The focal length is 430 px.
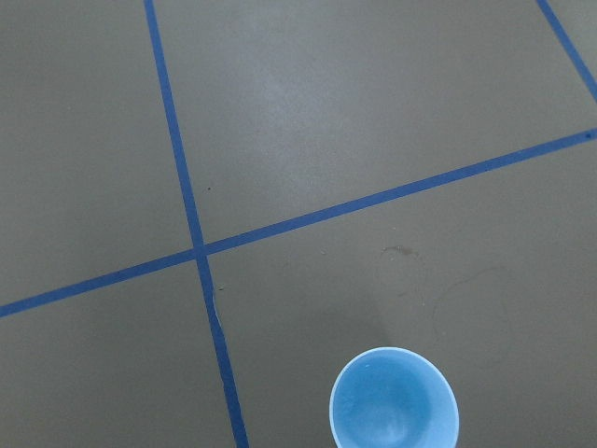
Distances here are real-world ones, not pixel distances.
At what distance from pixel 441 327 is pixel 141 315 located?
0.846 feet

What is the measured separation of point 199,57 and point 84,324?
0.941ft

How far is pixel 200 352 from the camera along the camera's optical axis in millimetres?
364

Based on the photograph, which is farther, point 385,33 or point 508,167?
point 385,33

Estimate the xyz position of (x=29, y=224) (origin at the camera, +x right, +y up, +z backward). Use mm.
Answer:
(-257, -2, -410)

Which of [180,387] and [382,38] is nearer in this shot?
[180,387]

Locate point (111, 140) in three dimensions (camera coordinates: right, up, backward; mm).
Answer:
(-188, 82, -432)

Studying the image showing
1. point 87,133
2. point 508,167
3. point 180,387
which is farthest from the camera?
point 87,133

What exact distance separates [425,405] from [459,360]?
2.22 inches

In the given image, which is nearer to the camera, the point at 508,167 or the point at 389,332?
the point at 389,332

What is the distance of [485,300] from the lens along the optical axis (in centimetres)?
36.3

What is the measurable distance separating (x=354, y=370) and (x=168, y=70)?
349mm

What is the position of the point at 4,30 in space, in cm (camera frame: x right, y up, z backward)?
(-33.3, 21.7, -48.3)

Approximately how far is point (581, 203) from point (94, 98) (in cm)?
48.3

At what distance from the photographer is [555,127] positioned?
1.328 feet

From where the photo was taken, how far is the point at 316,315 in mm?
368

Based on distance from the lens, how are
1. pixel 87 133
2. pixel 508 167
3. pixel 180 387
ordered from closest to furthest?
pixel 180 387
pixel 508 167
pixel 87 133

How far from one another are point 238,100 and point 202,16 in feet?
0.380

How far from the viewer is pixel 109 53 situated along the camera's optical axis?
46.4cm

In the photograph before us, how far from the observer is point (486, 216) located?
38.4 cm

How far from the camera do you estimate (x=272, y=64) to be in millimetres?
445

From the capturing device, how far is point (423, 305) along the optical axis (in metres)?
0.365

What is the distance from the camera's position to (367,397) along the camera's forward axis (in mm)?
339
